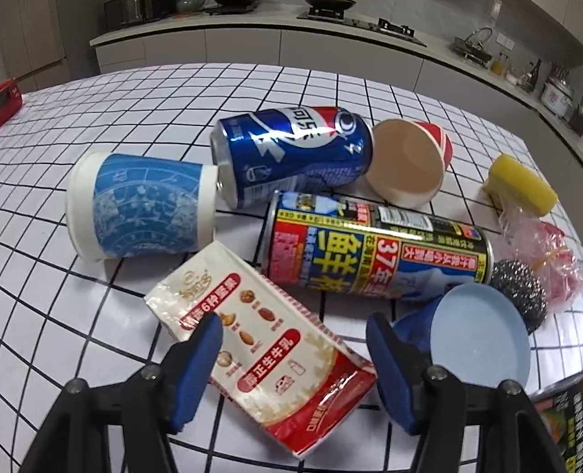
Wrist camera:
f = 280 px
1. What's the distance from my viewpoint to the red-and-white paper milk carton at <263, 341>? A rough figure will do.
11 cm
2. Find any worktop and give the pixel.
<73, 300>
3. Checking: how far is point <352, 44> from my camera right now? A rough figure will do.
117 cm
